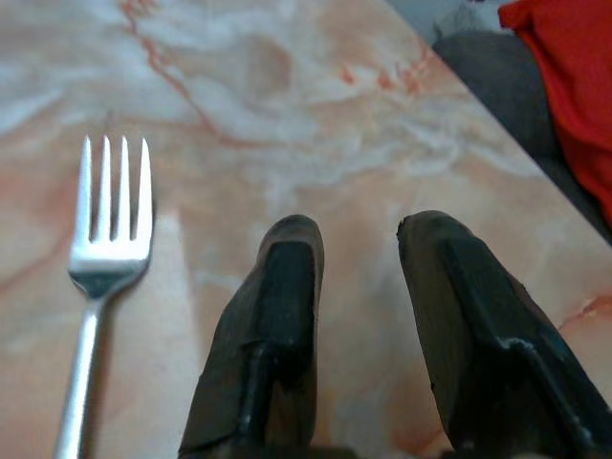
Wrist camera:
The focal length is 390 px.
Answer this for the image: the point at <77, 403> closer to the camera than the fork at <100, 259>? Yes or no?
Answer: Yes
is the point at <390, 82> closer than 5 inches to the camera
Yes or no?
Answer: No
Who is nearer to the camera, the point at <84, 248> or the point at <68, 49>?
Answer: The point at <84, 248> is the nearer one.
